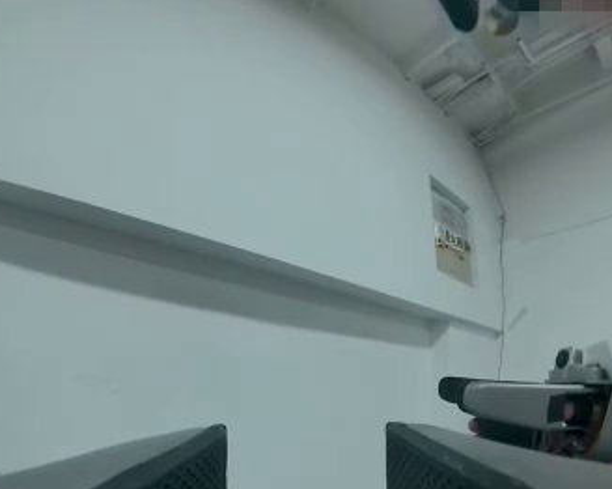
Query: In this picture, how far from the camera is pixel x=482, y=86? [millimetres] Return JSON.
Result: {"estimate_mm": 1723}
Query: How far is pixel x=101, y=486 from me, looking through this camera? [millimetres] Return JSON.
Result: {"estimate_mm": 37}
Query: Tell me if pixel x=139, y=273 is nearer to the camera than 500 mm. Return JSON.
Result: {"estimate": false}
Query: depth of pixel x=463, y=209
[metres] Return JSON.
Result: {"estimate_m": 1.662}
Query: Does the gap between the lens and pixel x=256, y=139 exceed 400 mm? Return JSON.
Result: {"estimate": true}
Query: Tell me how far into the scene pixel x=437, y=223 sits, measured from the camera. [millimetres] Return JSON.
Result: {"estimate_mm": 1433}
